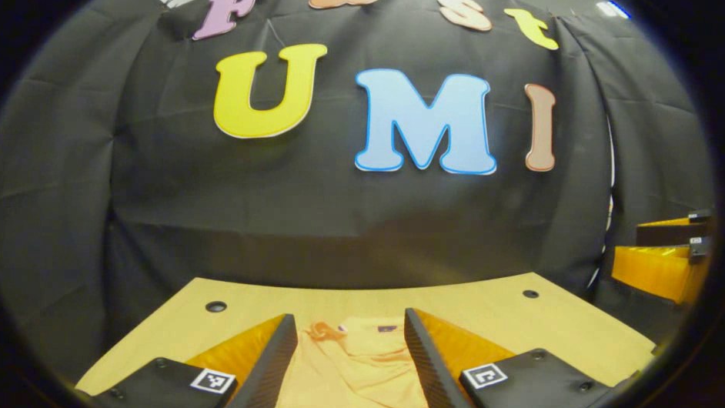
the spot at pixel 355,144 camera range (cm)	63.8
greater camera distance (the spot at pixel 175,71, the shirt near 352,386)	spot at pixel 175,71
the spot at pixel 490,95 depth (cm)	61.7
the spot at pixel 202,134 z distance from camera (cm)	60.6
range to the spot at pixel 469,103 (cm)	61.1
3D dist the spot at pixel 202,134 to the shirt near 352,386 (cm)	80.9
